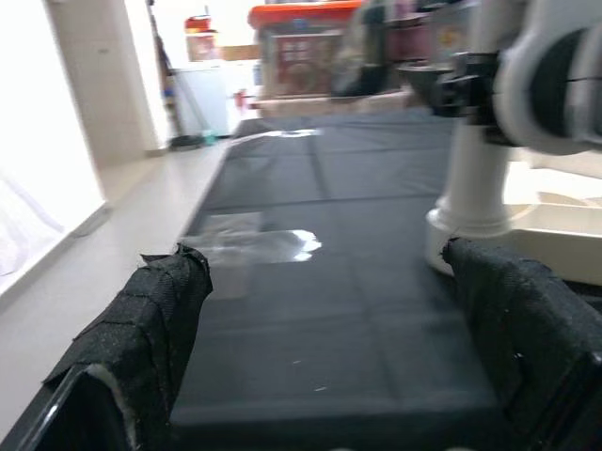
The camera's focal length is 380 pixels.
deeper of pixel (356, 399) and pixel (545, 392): pixel (356, 399)
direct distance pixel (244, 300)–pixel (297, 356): 6.6 centimeters
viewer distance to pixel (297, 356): 21.8 centimeters
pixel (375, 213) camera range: 39.2 centimeters
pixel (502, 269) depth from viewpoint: 7.9 centimeters
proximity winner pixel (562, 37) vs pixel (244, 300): pixel (562, 37)
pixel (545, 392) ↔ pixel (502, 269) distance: 2.4 centimeters
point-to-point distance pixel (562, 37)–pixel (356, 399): 19.0 centimeters
